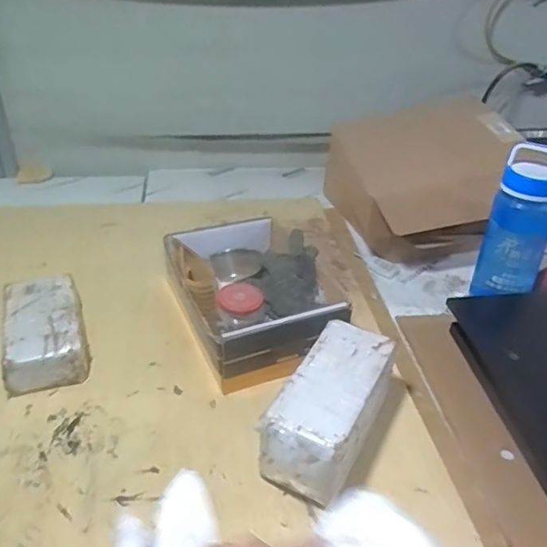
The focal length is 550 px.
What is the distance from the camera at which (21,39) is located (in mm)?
1199

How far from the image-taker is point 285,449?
24.11 inches

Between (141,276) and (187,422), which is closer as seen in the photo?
(187,422)

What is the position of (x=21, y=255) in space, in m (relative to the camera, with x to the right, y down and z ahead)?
(-0.496, -0.036, 1.075)

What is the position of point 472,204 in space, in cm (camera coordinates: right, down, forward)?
(36.6, -12.7, 100.6)

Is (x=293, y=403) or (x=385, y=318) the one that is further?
(x=385, y=318)

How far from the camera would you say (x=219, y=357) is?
75.1cm

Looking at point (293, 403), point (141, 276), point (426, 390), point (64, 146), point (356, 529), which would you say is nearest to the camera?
point (356, 529)

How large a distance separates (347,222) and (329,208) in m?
0.074

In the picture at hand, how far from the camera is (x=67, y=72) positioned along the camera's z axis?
133.8 cm

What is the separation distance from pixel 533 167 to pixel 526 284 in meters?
0.208

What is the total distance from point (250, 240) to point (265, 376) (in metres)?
0.324

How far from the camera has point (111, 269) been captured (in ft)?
3.518

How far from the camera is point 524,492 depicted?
0.685 m

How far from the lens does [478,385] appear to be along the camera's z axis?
83.0cm

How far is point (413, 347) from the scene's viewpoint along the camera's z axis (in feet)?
3.021

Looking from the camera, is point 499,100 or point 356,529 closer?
point 356,529

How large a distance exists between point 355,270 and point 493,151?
0.359m

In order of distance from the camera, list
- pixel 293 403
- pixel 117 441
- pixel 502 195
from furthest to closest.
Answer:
1. pixel 502 195
2. pixel 117 441
3. pixel 293 403

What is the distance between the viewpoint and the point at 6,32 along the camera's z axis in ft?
3.804

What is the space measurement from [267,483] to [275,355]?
18.4 centimetres

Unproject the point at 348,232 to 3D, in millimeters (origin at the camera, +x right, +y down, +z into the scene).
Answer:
(169, -92, 1231)

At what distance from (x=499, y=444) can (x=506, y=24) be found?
1.102 m
